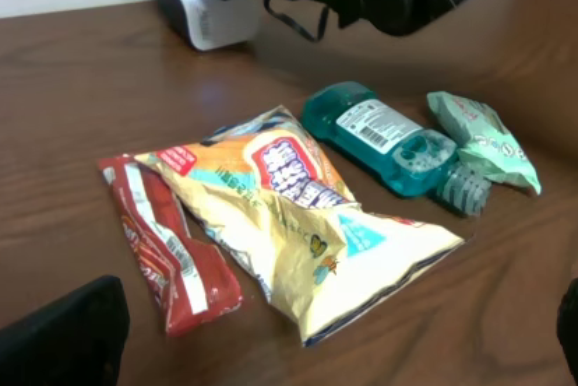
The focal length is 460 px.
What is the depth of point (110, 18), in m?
0.553
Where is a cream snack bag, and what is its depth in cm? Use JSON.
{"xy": [331, 258], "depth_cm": 24.2}
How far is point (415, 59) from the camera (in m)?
0.578
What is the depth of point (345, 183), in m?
0.384
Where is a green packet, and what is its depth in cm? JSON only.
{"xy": [490, 153], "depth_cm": 37.9}
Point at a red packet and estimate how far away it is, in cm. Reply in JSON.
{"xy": [191, 281], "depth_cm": 25.7}
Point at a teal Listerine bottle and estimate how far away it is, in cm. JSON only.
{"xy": [402, 150], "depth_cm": 36.7}
